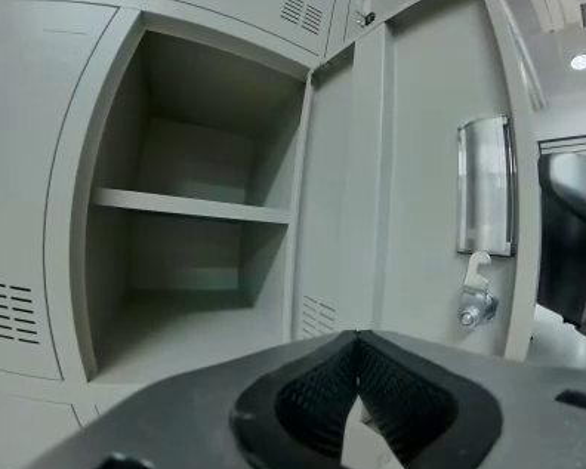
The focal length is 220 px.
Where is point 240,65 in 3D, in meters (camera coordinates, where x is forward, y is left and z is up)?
(0.293, 0.091, 0.248)

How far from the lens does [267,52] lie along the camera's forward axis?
26.1cm

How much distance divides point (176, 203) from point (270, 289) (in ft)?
0.73

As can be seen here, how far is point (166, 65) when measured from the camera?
0.30 metres

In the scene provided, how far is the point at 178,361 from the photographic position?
0.28 meters

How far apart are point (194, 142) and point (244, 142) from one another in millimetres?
144

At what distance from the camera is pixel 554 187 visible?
57 mm

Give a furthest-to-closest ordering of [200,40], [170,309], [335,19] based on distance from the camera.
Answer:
[170,309] > [335,19] > [200,40]

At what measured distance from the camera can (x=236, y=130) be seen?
610 millimetres

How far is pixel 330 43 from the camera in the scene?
0.29m

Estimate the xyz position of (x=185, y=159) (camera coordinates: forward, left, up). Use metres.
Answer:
(0.597, 0.301, 0.201)

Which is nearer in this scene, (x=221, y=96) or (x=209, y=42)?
(x=209, y=42)

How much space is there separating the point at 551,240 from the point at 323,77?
0.34m

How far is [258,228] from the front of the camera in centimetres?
50.4

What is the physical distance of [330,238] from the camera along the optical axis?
0.840 feet

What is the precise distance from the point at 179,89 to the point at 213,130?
0.767ft
